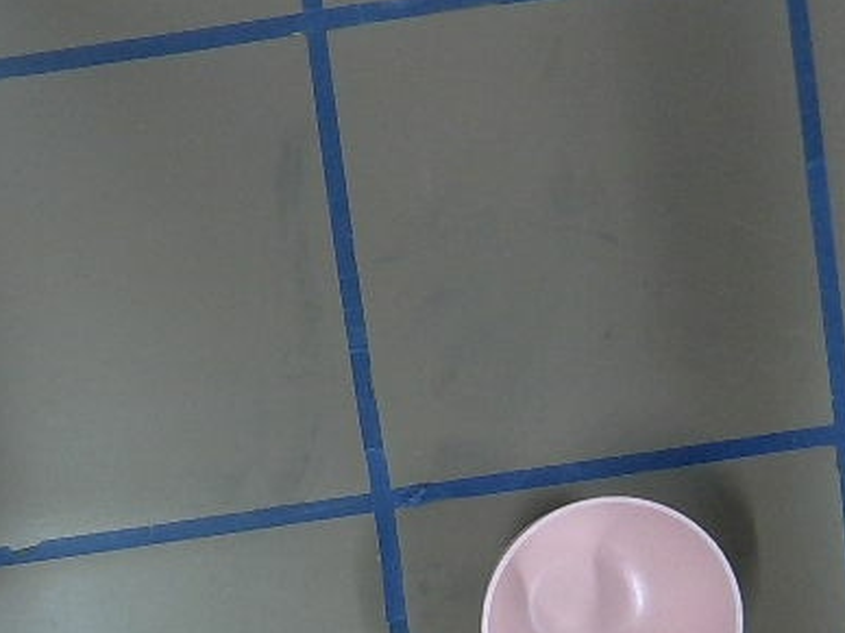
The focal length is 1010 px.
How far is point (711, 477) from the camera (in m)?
0.508
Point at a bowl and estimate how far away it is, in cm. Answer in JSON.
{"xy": [610, 625], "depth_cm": 51.3}
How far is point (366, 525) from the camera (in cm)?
50.8
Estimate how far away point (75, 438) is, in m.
0.503
